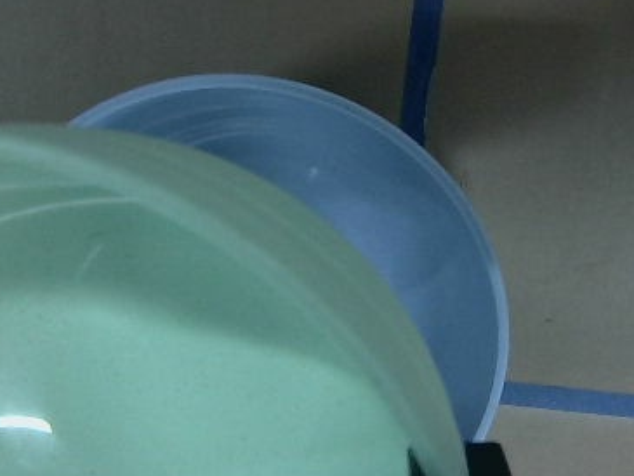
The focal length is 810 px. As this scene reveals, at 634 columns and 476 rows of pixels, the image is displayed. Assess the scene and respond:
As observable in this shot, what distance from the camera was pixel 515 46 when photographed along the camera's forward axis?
10.49 inches

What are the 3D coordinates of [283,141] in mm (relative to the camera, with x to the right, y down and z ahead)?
(-10, -31, 258)

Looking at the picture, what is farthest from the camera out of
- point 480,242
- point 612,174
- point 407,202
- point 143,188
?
point 612,174

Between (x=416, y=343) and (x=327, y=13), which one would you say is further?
(x=327, y=13)

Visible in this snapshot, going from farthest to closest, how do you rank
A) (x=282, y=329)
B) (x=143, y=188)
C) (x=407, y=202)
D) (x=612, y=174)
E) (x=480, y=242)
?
(x=612, y=174) > (x=407, y=202) > (x=480, y=242) > (x=282, y=329) > (x=143, y=188)

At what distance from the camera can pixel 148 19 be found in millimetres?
276

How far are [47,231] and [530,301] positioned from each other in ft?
0.589

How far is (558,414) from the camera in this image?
30.6 centimetres

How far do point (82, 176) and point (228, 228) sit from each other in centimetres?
3.0

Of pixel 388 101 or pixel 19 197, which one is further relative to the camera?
pixel 388 101

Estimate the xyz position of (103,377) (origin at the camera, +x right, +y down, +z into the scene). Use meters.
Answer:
(-0.048, 0.032, 0.190)

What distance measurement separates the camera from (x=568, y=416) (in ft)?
1.003

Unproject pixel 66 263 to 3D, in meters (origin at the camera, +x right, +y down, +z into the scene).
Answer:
(-0.054, 0.005, 0.183)

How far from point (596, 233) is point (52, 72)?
199mm

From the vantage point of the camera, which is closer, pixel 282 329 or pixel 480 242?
pixel 282 329

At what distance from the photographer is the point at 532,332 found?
0.297m

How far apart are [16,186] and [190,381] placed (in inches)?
2.24

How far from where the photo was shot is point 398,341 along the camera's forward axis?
160 mm

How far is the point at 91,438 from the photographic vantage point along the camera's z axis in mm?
193

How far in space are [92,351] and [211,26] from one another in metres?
0.131

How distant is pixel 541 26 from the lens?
264 mm

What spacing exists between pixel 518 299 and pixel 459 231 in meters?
0.077

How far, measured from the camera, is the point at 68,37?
280mm
